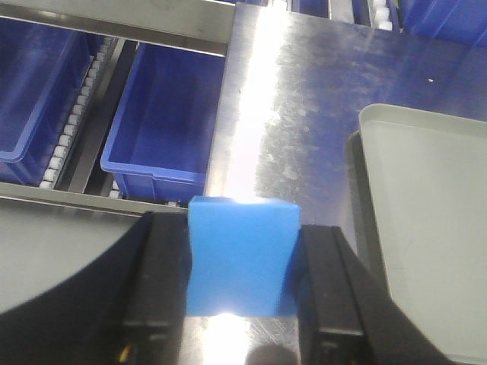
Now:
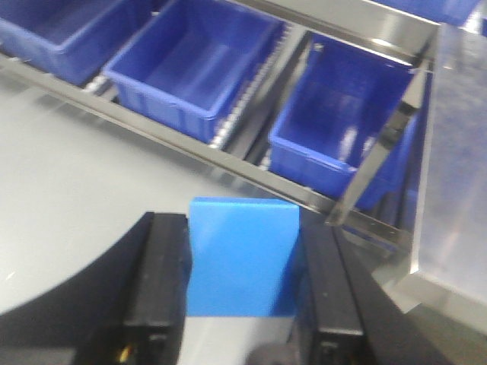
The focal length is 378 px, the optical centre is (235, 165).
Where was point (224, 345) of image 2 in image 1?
out of view
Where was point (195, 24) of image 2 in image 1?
out of view
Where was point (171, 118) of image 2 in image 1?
out of view
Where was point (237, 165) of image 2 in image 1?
[82, 199]
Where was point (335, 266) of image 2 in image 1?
on the gripper
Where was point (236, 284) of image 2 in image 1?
moved
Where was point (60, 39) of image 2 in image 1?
out of view
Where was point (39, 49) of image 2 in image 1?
out of view
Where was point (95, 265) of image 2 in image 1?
on the gripper
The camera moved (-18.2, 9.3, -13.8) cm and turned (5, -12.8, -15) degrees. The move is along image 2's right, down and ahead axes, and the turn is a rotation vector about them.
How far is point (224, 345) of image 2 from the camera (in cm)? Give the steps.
Match in image 1: out of view, so can't triangulate
Estimated depth ≈ 102.9 cm
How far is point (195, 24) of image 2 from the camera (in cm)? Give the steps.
Match in image 1: out of view, so can't triangulate
Estimated depth ≈ 134.5 cm
